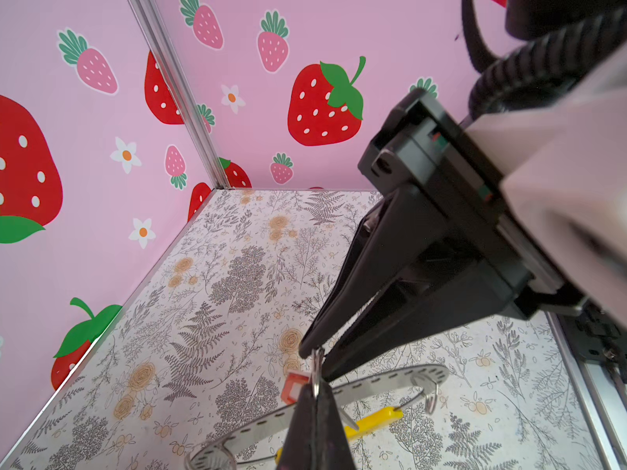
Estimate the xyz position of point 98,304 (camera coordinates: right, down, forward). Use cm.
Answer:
(-40.1, 12.2, 49.1)

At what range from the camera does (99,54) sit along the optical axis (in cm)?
49.2

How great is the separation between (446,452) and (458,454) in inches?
0.47

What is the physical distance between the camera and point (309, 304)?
449mm

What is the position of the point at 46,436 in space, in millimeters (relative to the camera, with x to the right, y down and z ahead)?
(-379, 268, 364)

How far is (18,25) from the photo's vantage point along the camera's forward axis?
1.279ft

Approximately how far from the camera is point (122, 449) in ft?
1.112

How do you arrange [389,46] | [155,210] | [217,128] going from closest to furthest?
1. [389,46]
2. [155,210]
3. [217,128]

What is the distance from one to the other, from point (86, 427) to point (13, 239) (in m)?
0.273

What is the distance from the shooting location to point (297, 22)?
51.6cm

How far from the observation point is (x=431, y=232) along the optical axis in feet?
0.315

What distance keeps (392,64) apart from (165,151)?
527mm

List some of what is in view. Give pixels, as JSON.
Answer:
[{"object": "keyring", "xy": [426, 372]}]

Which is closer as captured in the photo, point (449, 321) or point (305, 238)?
point (449, 321)

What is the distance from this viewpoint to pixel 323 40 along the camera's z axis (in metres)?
0.523

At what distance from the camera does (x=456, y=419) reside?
306 millimetres

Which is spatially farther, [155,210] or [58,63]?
[155,210]

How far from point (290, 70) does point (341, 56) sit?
11.1 cm
